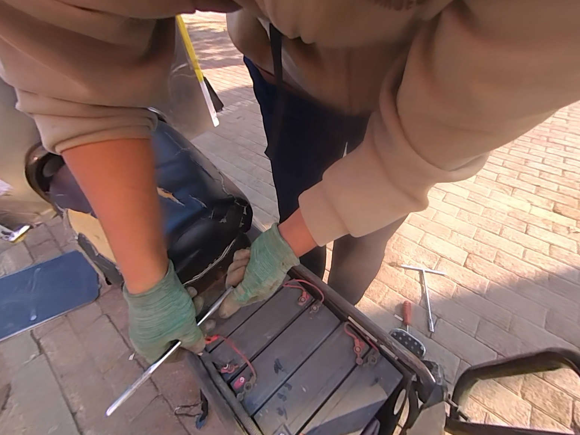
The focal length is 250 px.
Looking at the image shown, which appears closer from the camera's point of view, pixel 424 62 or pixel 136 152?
pixel 424 62

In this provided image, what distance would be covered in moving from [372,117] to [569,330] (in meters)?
1.160

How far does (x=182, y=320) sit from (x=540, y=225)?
1.699m

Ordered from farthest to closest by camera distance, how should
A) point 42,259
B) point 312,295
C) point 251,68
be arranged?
point 42,259
point 312,295
point 251,68

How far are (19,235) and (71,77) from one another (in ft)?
2.011

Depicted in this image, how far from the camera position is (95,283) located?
1012 millimetres

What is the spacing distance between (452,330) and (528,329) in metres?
0.271

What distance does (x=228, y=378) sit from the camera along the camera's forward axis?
51.9 cm

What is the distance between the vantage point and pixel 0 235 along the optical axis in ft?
1.776

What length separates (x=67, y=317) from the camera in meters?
0.924

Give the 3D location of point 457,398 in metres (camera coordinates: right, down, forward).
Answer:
(0.343, 0.369, 0.505)

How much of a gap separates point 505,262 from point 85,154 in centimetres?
147.2

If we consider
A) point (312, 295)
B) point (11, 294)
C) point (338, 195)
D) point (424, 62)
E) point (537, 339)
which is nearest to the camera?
point (424, 62)

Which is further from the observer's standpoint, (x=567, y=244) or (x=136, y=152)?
(x=567, y=244)

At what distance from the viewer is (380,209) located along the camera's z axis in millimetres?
295

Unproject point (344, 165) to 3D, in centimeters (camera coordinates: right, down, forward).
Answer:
(6.8, -6.6, 31.1)

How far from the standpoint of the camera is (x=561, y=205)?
4.517 feet

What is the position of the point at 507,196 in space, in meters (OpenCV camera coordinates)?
(1.265, -0.121, 1.438)

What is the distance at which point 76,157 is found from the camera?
0.238 meters

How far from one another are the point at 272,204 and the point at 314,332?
96.1cm

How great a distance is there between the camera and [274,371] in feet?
1.692

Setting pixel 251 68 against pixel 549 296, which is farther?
pixel 549 296

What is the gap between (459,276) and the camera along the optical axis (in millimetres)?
1059
